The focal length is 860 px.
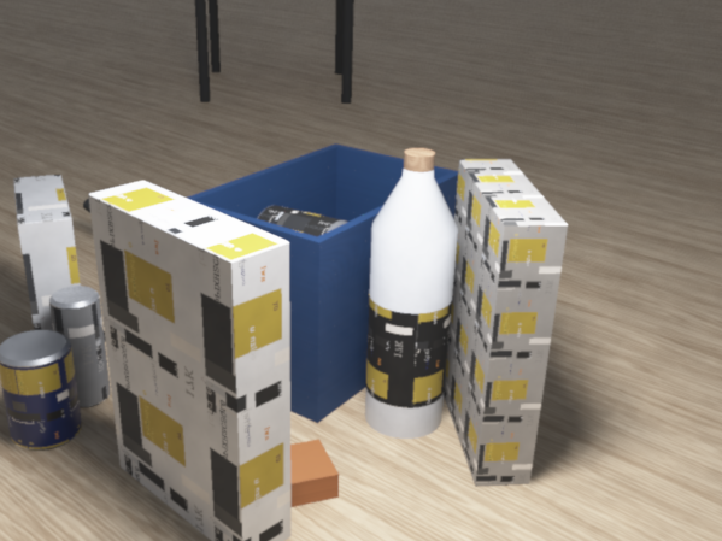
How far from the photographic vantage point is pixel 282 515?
0.773m

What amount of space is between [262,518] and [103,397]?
31.8 cm

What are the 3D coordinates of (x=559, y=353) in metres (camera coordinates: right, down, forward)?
(0.261, 0.109, 1.127)

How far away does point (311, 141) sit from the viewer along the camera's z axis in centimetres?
200.3

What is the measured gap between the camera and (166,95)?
2374mm

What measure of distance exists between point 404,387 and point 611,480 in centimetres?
23.4

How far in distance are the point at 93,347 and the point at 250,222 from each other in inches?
8.95

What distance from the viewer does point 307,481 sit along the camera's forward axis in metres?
0.824

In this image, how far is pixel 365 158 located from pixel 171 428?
1.711ft

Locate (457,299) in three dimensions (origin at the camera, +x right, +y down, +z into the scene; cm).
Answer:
(10.5, 3.2, 94.2)

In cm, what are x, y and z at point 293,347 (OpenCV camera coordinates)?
(-7.4, 8.5, 94.5)

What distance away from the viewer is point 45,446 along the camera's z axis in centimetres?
89.5

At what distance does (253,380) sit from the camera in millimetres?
689

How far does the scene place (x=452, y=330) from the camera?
968 mm

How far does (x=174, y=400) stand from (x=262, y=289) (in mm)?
162

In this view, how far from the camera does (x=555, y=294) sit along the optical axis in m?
0.786

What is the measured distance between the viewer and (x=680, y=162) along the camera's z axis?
193.7 centimetres

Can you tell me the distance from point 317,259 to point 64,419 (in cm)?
31.7
